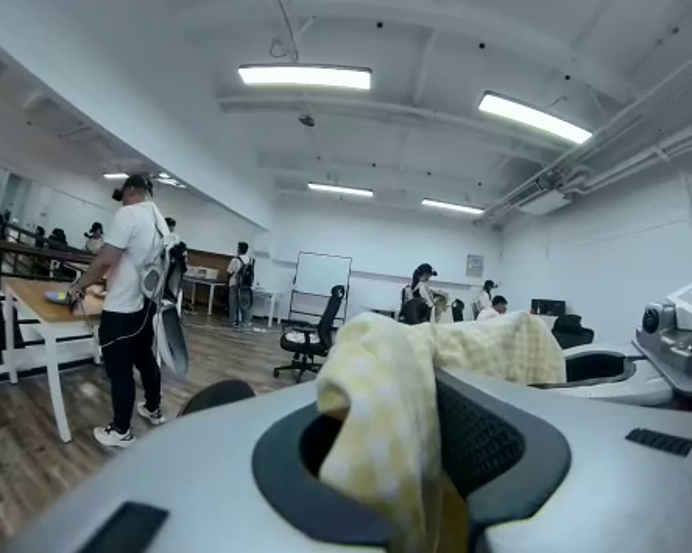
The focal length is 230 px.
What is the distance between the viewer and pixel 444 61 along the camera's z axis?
1.961m

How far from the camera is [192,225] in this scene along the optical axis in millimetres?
6290

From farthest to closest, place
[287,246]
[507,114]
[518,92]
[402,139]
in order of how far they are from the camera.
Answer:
[287,246] → [402,139] → [518,92] → [507,114]

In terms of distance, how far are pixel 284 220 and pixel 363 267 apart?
2.421 m

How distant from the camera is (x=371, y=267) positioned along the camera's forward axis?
5.689 meters

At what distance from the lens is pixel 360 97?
2.905m

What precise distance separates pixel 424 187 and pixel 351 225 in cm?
201.9

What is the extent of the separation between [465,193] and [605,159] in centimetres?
296.1

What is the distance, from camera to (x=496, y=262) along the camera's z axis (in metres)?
5.247

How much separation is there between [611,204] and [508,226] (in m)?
2.966

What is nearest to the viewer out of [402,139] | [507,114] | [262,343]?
[507,114]

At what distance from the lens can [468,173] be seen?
4.038 metres

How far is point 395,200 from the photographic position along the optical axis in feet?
17.752

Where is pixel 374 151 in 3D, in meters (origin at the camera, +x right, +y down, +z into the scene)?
(0.479, -2.393, 4.146)

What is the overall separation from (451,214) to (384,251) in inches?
77.90

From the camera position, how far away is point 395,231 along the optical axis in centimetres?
562.6

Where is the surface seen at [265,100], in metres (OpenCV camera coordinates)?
(-1.332, -2.589, 3.045)

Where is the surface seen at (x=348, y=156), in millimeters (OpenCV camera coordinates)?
(-25, -2432, 4484)

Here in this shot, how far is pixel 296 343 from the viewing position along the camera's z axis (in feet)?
9.071

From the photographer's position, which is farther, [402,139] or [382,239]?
[382,239]

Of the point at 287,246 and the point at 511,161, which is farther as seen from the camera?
the point at 287,246

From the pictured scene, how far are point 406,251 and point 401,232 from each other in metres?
0.484

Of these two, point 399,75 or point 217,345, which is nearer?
point 399,75
